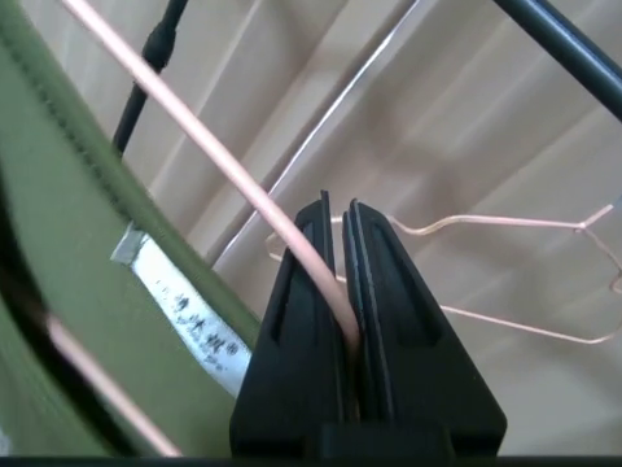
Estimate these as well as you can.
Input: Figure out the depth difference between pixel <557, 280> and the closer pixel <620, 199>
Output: 7.5 cm.
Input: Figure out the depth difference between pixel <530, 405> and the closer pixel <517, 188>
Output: 11.3 cm.
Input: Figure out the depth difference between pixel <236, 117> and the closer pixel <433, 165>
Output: 16.5 cm.
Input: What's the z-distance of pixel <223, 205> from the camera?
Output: 87.0 cm.
